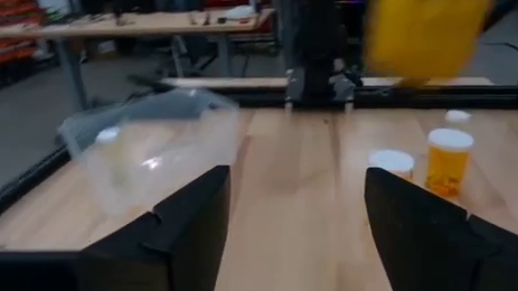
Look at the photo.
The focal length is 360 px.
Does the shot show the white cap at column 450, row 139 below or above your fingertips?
Above

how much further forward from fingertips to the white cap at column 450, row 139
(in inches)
10.9 in

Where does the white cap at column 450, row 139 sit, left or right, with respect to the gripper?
Right

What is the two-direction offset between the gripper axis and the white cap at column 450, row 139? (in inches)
Right 7.4 in; down 3.8 in

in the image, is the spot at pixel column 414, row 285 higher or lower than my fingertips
Lower

